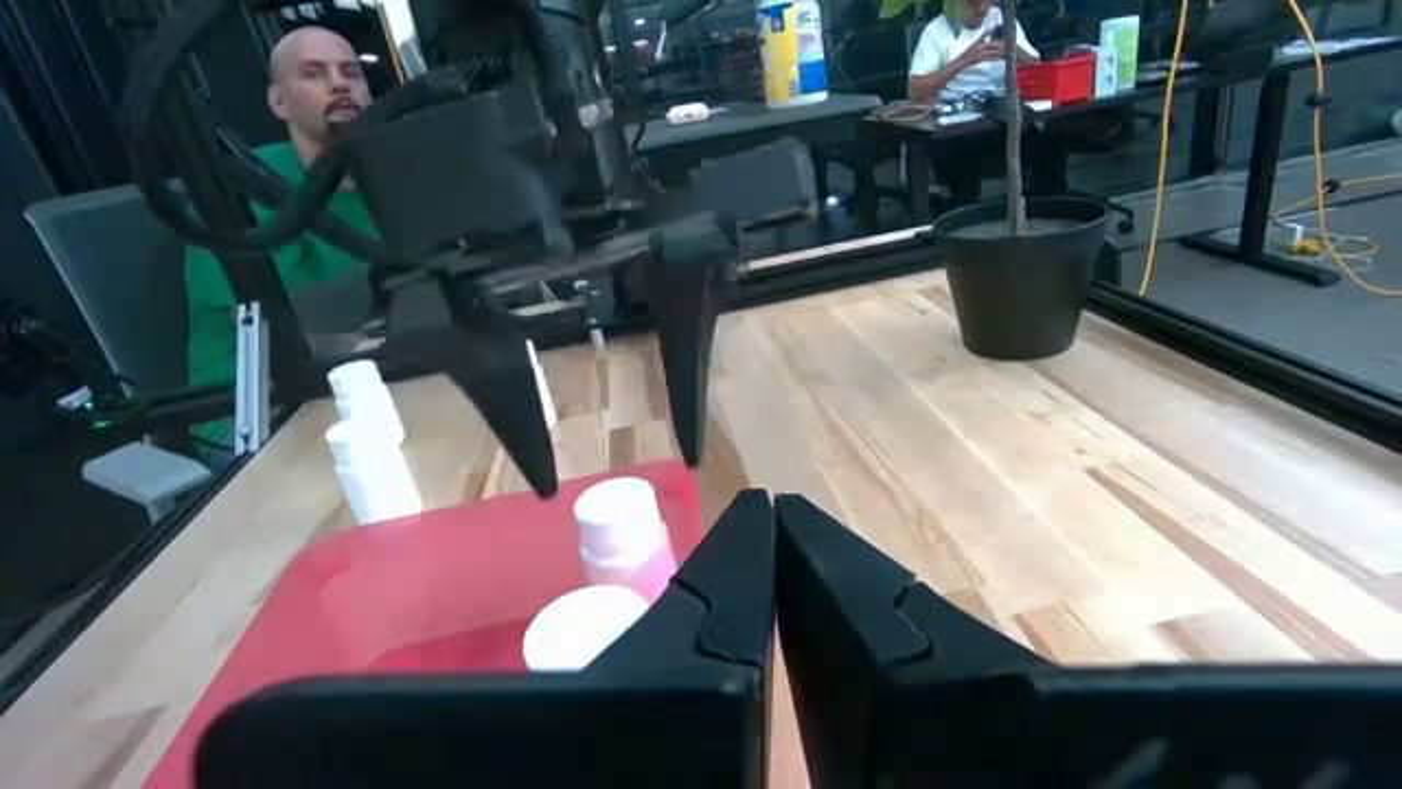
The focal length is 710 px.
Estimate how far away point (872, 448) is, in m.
0.461
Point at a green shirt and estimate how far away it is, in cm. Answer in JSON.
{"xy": [309, 261], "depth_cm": 119.7}
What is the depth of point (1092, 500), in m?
0.372
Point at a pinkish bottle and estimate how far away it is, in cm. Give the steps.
Location: (625, 544)
Endpoints: (580, 553), (667, 531)
Apparent size = √((667 − 580)² + (553 − 531)²) = 90 px
Actual size ≈ 4.0 cm
Depth = focal length × actual size / apparent size = 710 × 4.0 / 90 = 31.6 cm
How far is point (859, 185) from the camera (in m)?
3.476
